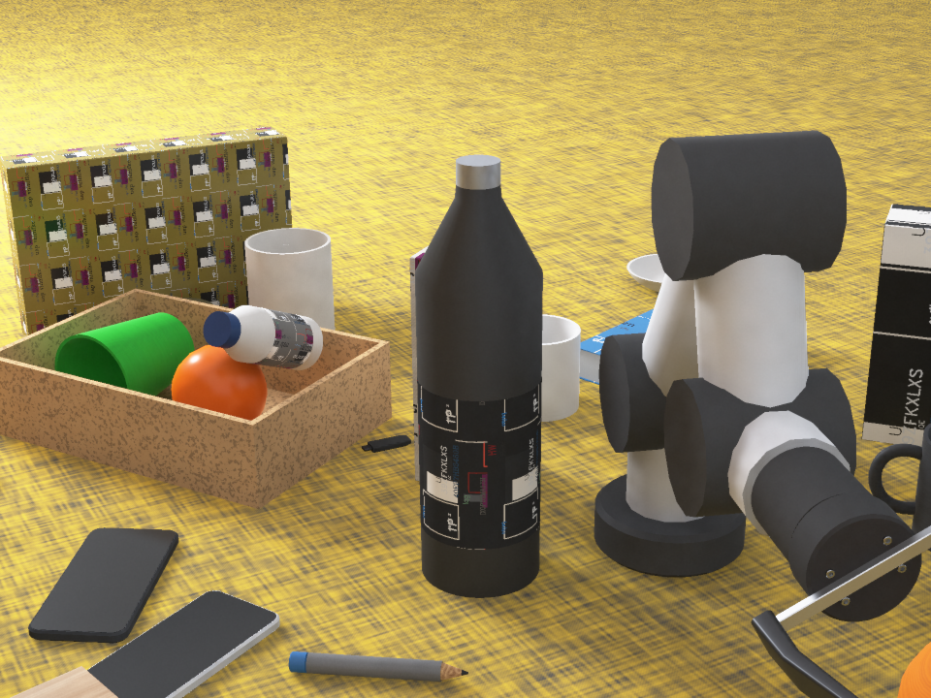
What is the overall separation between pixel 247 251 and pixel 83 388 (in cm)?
28.6

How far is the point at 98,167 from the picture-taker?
4.713ft

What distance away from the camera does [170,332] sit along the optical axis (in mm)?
1316

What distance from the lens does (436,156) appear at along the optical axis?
2.189 metres

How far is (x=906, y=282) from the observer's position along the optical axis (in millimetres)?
1193

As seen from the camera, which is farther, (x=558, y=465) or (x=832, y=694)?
(x=558, y=465)

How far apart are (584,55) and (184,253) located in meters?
1.616

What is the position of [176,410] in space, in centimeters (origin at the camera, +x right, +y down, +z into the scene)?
(-23.5, 5.0, 115.9)

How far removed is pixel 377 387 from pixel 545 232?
60.8cm

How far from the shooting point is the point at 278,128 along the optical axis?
2.370 meters

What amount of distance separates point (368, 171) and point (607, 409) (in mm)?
1124

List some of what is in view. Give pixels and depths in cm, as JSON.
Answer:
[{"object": "mug", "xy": [292, 273], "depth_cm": 142.4}, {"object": "phone", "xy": [105, 586], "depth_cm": 102.8}]

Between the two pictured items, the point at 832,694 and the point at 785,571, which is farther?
the point at 785,571

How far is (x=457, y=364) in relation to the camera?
3.144ft

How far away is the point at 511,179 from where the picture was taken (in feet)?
6.765

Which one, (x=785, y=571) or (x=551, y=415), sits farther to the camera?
(x=551, y=415)

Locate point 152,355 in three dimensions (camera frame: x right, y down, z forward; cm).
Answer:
(-28.2, 0.6, 128.3)

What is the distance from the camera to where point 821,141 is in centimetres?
85.7
